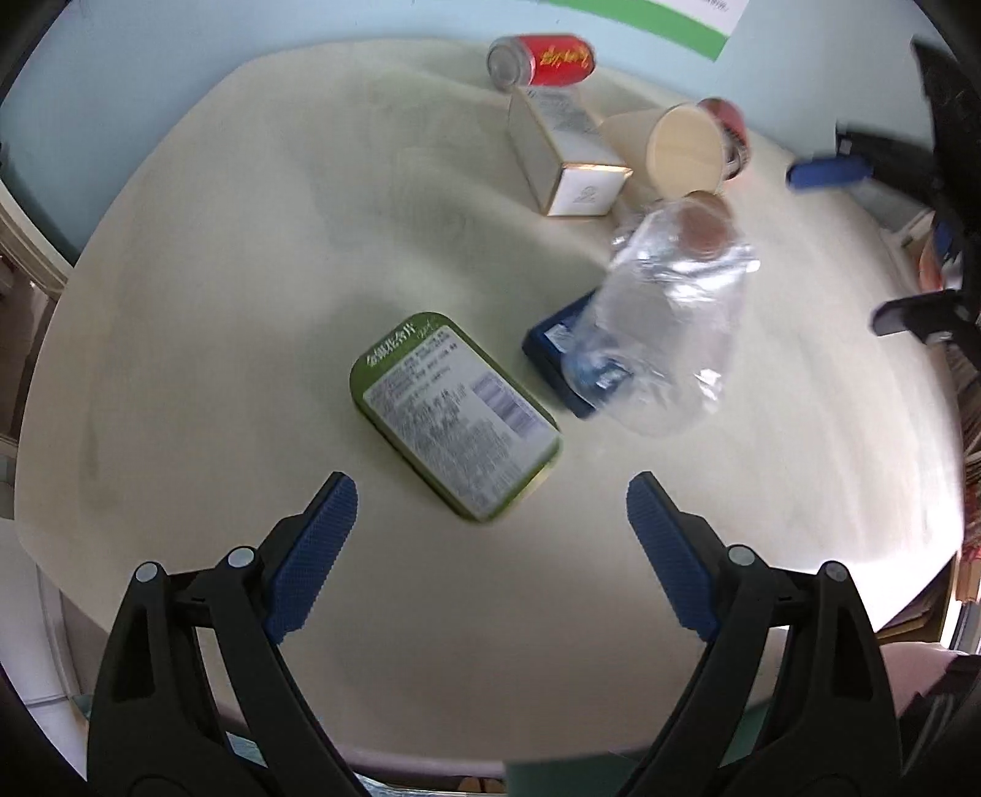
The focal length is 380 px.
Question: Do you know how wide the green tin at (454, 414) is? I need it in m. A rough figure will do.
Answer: about 0.06 m

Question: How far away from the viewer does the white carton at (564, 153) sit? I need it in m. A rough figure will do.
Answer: about 0.20 m

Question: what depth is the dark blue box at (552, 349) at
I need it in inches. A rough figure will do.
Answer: about 7 in

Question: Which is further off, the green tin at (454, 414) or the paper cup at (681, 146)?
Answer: the paper cup

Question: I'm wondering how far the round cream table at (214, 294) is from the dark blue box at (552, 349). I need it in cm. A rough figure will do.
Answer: about 21 cm

